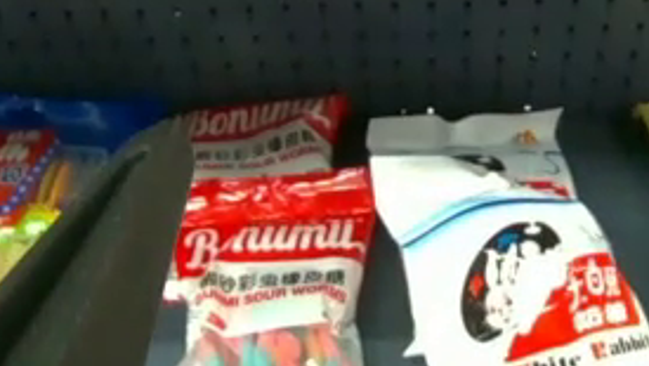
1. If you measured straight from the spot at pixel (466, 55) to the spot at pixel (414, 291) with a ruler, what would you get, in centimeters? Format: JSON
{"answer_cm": 20.2}
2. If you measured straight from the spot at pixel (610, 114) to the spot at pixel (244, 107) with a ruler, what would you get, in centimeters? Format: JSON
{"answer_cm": 27.8}
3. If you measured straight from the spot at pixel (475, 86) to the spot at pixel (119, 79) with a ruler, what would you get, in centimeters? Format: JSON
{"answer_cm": 26.2}
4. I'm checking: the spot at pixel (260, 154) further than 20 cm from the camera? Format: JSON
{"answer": true}
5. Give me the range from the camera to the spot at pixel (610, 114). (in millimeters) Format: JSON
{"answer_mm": 573}
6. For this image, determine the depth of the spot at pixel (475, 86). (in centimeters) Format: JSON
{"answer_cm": 56.8}
